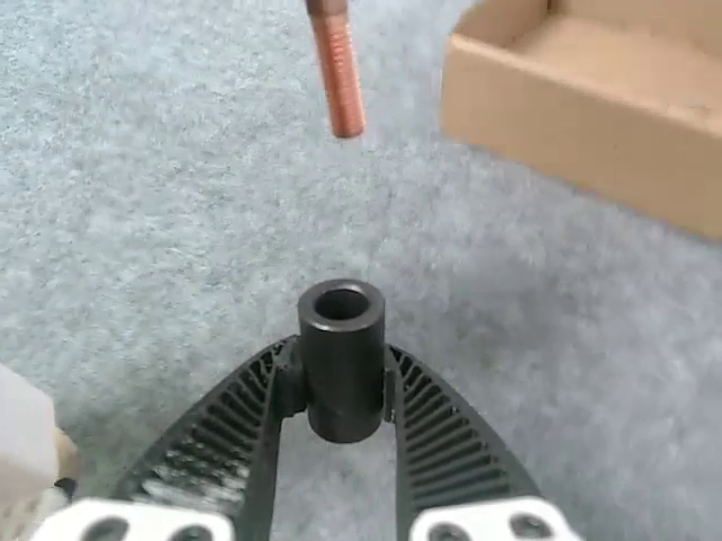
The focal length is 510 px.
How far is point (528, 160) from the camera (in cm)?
32.6
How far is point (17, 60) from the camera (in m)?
0.433
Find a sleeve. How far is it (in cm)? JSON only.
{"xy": [340, 356], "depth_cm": 11.2}
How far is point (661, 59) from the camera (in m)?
0.389
